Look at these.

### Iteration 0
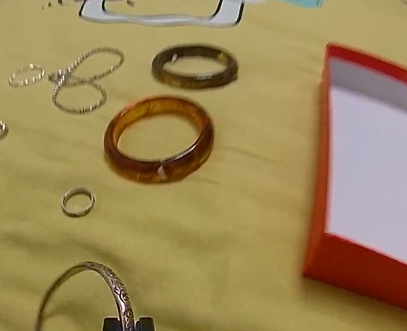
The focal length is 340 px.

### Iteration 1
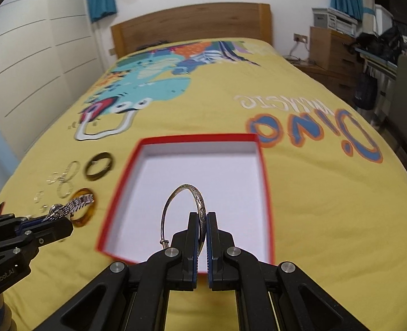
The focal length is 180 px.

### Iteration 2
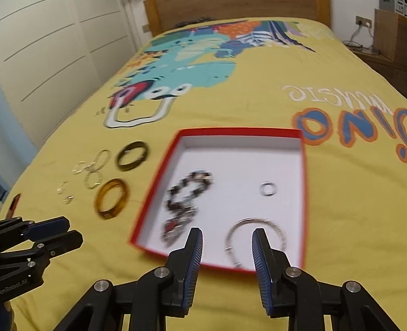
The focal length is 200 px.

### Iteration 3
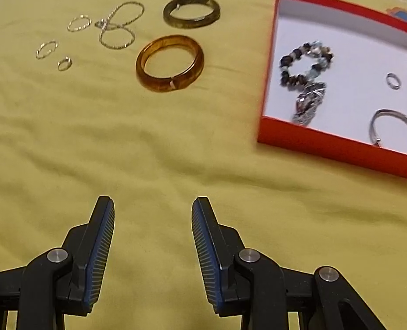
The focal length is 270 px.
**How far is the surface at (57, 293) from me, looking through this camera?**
About 2.4 inches

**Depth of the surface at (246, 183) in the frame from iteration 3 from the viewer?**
About 8.3 inches

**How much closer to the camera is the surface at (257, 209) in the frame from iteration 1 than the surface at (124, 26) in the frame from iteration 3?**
3.8 inches

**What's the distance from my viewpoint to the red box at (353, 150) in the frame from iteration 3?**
About 7.6 inches

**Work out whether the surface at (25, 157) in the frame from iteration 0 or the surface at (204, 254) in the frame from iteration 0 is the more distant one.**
The surface at (25, 157) in the frame from iteration 0

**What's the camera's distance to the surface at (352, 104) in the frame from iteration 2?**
About 14.1 inches

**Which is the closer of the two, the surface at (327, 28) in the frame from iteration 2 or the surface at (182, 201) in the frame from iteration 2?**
The surface at (182, 201) in the frame from iteration 2

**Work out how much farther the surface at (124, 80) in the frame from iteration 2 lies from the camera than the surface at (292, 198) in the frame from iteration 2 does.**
About 23.8 inches

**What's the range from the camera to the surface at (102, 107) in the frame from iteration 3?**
About 10.2 inches

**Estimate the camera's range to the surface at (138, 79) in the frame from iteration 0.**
About 11.4 inches

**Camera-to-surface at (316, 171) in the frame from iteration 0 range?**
About 8.4 inches

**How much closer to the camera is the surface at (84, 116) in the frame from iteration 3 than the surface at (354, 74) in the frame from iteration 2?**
9.5 inches

